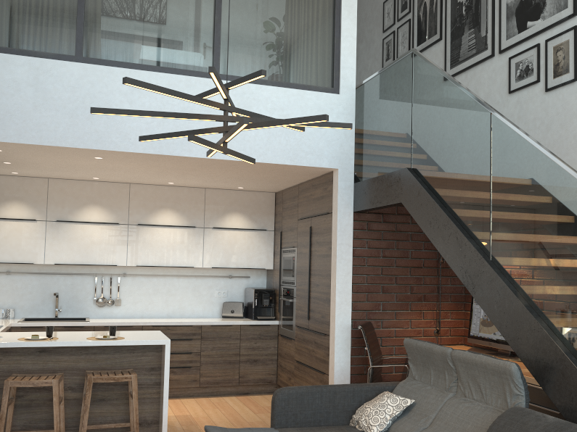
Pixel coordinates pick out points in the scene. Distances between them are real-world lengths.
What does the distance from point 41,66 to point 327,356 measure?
351cm

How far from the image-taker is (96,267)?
24.8 ft

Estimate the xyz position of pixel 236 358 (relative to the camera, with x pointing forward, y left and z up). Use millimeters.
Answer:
(7376, 589, -1634)

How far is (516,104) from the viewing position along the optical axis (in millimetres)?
5628

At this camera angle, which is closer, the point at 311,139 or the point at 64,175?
the point at 311,139

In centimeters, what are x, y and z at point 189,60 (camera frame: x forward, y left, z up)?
(566, 86, 135)

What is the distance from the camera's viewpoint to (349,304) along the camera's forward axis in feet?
19.3

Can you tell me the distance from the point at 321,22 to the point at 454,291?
9.47 ft

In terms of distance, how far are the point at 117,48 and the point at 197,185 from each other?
2319mm

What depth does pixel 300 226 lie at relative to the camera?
22.8ft

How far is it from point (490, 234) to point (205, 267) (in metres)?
4.31

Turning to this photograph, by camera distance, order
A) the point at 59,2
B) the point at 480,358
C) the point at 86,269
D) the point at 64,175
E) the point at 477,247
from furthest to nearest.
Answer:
the point at 86,269 > the point at 64,175 > the point at 59,2 > the point at 477,247 > the point at 480,358

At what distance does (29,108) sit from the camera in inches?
205

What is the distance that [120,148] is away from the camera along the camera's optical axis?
5.39 metres

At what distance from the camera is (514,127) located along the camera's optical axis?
378 cm

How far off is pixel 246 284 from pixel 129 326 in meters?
1.61

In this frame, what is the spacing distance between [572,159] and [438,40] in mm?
2582

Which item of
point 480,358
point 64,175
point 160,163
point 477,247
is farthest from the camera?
point 64,175

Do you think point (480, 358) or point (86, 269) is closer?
point (480, 358)

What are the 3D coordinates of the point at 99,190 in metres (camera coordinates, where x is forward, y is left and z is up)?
(7.33, 2.11, 0.29)

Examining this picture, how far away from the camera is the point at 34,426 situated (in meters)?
5.25

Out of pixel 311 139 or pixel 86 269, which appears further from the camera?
pixel 86 269

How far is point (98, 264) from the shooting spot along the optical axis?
7249mm
